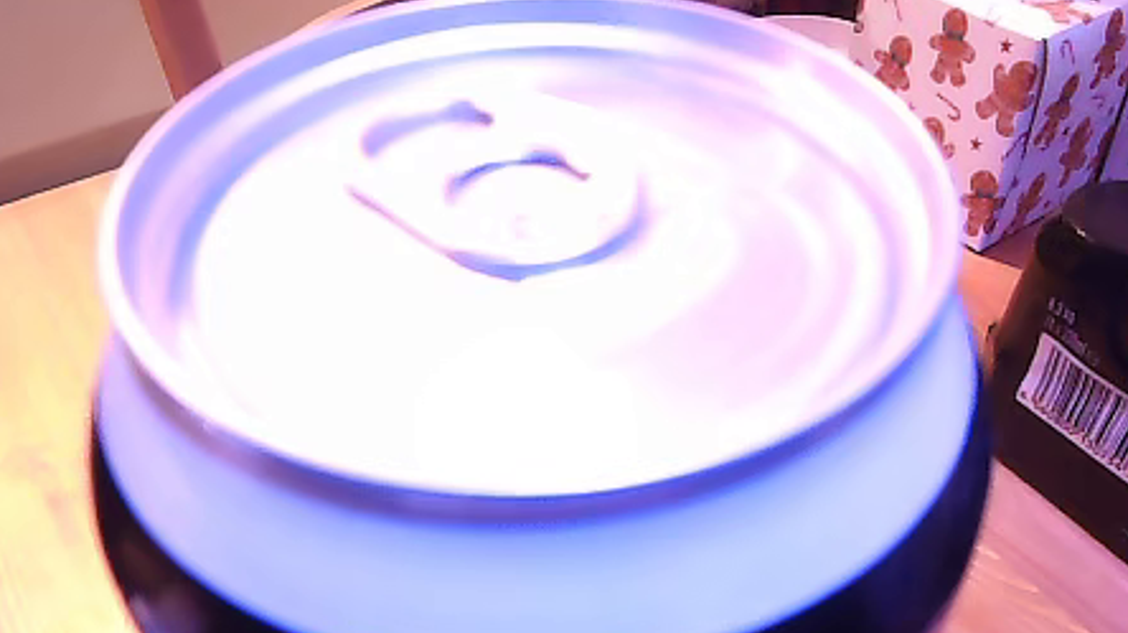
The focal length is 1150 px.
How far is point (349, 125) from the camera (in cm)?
8.2
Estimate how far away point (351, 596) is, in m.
0.062
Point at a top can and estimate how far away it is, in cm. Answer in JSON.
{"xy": [478, 245], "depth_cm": 7.0}
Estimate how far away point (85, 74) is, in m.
1.836
